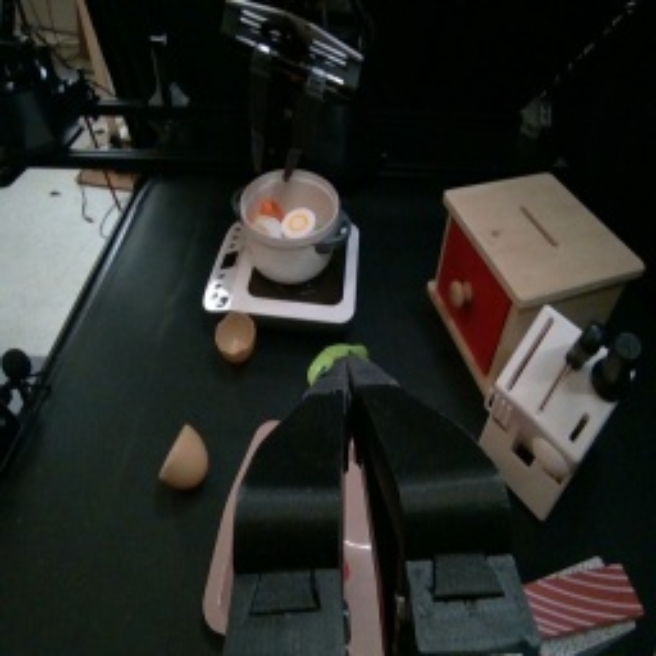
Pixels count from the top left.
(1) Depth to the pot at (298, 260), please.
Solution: about 18.0 inches
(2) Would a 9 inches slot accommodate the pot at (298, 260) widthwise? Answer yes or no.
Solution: yes
